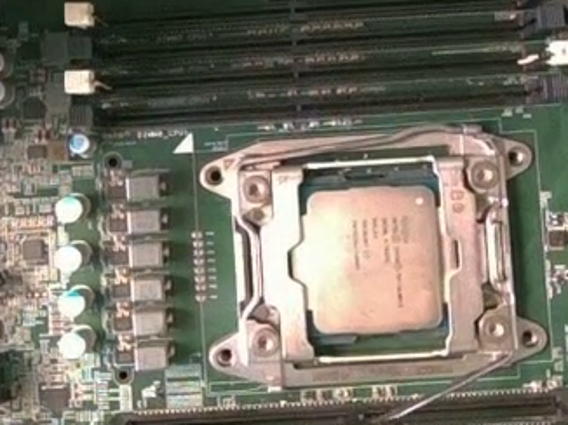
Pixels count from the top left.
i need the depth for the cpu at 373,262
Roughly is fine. ~8 in
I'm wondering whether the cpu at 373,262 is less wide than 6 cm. Yes
